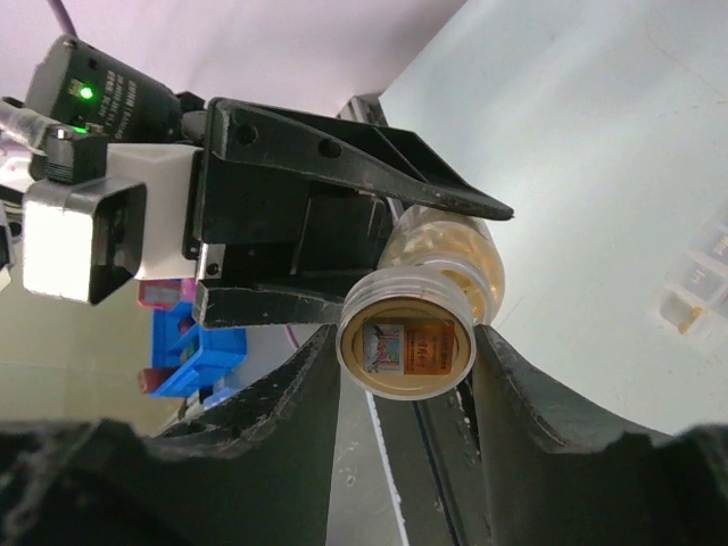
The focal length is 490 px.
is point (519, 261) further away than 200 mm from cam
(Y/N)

Y

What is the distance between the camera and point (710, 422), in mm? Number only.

340

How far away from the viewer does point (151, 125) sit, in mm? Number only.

255

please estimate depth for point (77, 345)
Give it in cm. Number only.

179.3

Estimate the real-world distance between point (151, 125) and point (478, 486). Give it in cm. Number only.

23.9

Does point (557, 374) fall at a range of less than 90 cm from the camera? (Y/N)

Y

